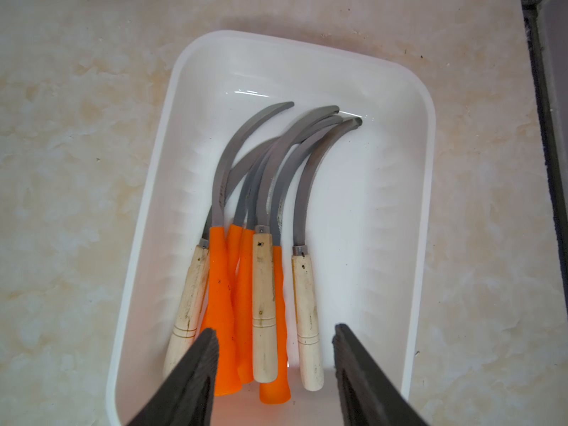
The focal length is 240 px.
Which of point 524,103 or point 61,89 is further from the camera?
point 524,103

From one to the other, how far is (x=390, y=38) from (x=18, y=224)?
50.1cm

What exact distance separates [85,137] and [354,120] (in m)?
0.324

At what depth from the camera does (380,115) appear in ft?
0.892

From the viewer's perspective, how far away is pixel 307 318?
25.3cm

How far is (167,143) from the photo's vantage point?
0.712 ft

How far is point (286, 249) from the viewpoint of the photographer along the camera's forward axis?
0.909 feet

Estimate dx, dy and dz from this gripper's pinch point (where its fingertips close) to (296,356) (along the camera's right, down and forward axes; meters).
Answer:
(0.016, 0.101, 0.175)

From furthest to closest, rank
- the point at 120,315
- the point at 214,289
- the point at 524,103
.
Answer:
the point at 524,103 → the point at 214,289 → the point at 120,315

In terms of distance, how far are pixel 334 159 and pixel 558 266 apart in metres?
0.293

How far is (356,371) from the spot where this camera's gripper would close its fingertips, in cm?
3.1

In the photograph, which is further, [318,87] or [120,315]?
[318,87]

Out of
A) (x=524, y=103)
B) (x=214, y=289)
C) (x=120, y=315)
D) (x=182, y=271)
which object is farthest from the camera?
(x=524, y=103)

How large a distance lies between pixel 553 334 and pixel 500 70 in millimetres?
305

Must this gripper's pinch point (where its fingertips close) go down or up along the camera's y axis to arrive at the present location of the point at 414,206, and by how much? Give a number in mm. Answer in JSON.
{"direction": "up", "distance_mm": 55}

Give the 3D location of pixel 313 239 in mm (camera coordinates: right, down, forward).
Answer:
(34, 28, 280)

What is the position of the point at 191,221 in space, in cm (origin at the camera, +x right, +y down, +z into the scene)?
(-10.6, 0.9, 27.1)

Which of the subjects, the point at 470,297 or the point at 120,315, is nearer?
the point at 120,315

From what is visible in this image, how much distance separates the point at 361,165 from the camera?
0.287 m

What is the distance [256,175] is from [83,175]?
206 mm

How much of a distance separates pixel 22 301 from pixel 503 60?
64.5 cm

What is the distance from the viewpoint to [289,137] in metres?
0.280

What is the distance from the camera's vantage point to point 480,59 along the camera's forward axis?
0.313 m

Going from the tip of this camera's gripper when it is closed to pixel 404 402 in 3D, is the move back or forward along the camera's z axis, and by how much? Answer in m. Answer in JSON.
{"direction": "back", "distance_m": 0.034}

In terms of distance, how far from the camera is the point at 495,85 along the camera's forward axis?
1.018ft

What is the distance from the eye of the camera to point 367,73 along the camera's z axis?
0.762 feet

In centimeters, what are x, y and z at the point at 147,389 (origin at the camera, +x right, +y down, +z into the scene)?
(-13.0, 15.7, 22.8)
